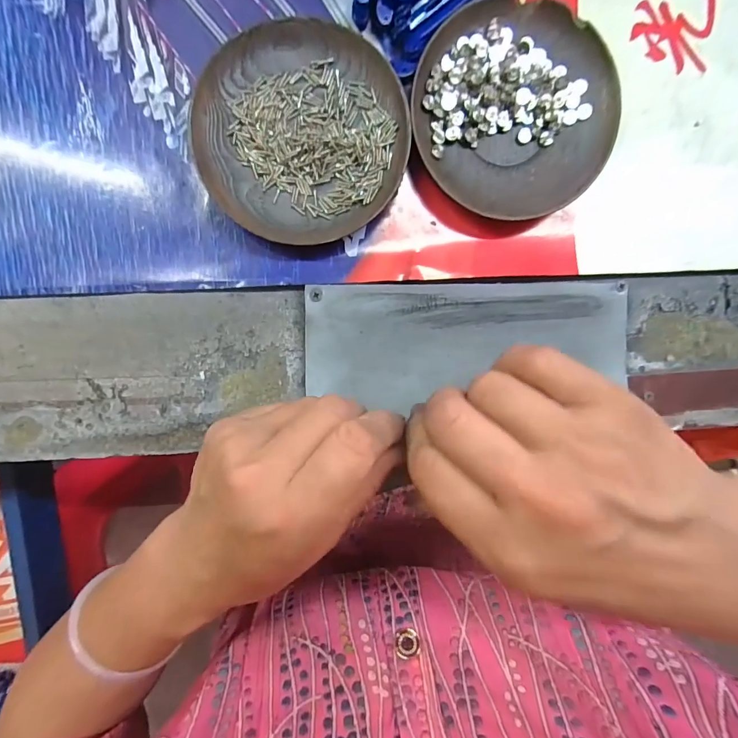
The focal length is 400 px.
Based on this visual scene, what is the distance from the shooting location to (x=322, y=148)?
0.745 ft

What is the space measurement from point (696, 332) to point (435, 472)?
228 mm

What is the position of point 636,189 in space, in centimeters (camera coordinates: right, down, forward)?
(16.2, -10.9, 25.4)

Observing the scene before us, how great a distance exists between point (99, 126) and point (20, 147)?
45 mm

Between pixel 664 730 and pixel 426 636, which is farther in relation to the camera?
pixel 426 636

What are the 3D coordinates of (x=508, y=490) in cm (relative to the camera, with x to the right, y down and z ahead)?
(4.5, 4.0, 13.1)

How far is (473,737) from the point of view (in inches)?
7.46

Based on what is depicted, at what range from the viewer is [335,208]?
0.230 meters

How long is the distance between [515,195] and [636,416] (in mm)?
157

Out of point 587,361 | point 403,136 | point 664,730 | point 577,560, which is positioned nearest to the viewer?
point 577,560

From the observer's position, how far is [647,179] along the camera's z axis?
10.02 inches

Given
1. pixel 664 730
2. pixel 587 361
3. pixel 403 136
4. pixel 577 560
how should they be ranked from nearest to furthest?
1. pixel 577 560
2. pixel 664 730
3. pixel 403 136
4. pixel 587 361

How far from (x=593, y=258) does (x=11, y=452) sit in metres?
0.376

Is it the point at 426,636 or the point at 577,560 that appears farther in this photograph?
the point at 426,636

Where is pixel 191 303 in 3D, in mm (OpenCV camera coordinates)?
(-108, -39, 235)

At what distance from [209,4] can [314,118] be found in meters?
0.088

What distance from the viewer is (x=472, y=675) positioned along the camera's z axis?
20.8 cm

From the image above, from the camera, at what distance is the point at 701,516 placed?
12.7 cm

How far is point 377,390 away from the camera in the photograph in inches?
9.51

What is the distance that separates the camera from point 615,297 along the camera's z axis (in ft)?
0.822

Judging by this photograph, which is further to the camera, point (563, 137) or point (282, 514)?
point (563, 137)

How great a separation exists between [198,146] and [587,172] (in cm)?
21.8

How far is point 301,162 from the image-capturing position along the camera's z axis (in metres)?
0.228
